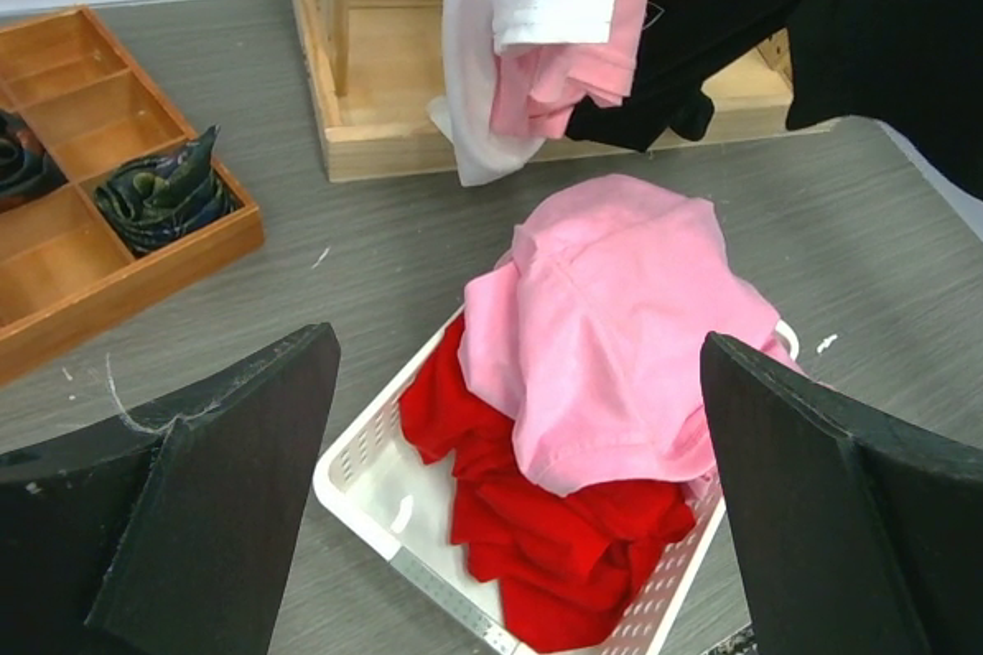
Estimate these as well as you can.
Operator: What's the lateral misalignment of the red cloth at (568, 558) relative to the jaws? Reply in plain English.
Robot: The arm's lateral step to align the jaws with the red cloth is 2.7 centimeters to the right.
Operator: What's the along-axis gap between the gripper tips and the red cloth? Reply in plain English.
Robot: In the gripper's forward direction, the gap from the tips to the red cloth measures 2.8 centimeters.
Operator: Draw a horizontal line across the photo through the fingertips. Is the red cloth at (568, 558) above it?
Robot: No.
